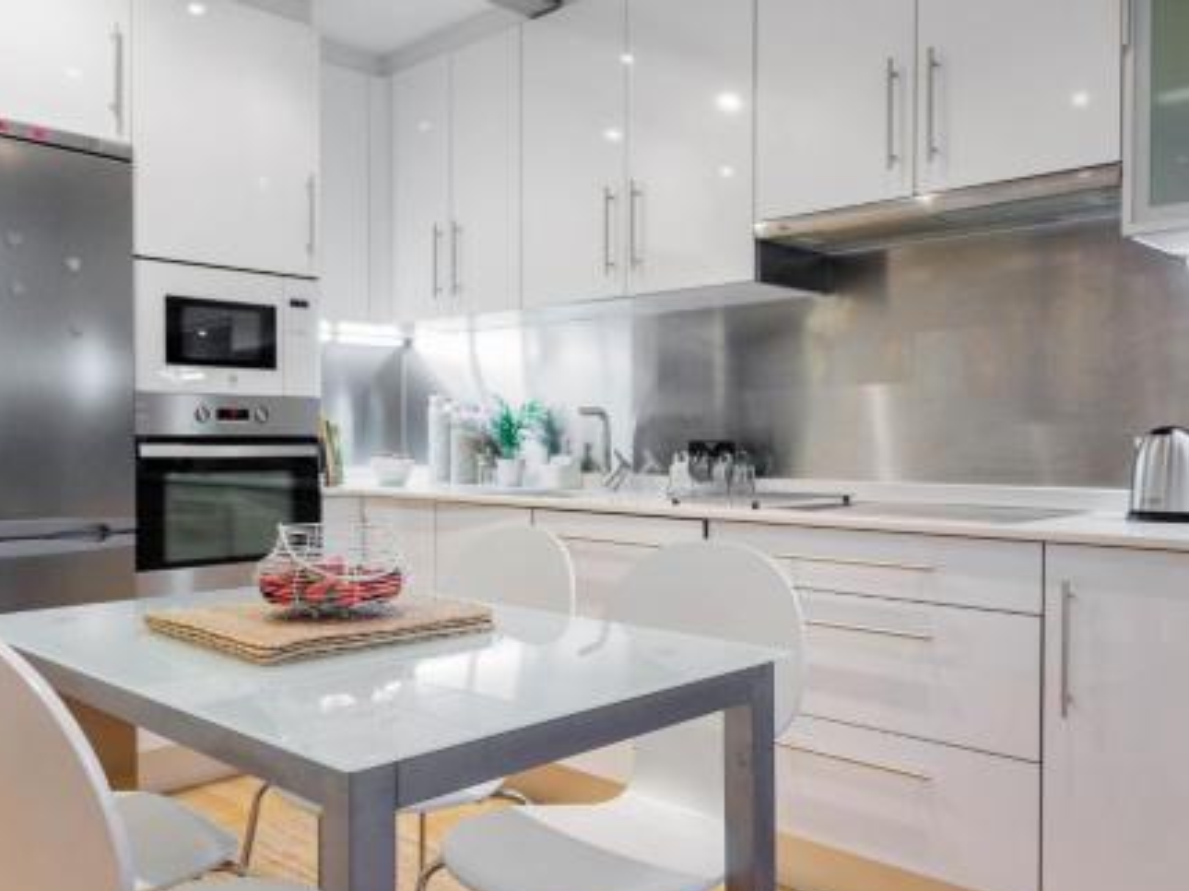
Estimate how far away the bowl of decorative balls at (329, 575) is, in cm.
151.8
